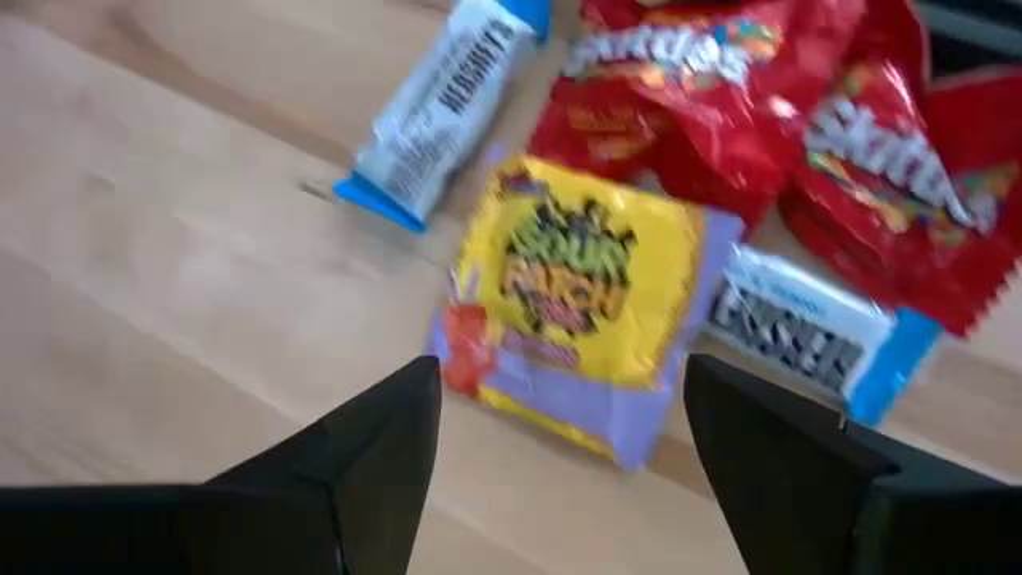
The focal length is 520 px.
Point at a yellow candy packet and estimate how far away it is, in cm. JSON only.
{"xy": [591, 262], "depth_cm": 15.6}
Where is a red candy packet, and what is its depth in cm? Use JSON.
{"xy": [687, 93], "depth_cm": 14.2}
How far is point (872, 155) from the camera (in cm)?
13.6
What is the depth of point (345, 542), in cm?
6.2
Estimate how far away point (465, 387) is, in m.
0.170
